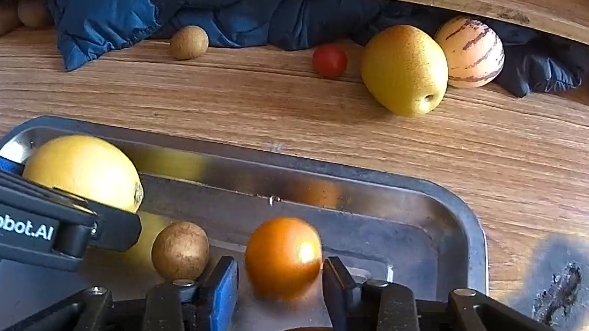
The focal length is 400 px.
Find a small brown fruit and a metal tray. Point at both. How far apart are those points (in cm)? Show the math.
Small brown fruit: pixel (179, 251), depth ≈ 16.9 cm
Metal tray: pixel (464, 225), depth ≈ 18.0 cm
Difference in the image plane ≈ 13.3 cm
Depth difference = 18.0 − 16.9 = 1.1 cm
Straight-line distance = √(difference in the image plane² + depth difference²) = √(13.3² + 1.1²) = 13.3 cm
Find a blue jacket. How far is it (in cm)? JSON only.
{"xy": [125, 21], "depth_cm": 29.3}
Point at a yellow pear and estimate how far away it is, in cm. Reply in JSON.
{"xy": [405, 69], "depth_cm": 21.7}
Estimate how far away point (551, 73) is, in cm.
24.7
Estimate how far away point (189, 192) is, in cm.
21.3
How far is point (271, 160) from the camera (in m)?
0.209
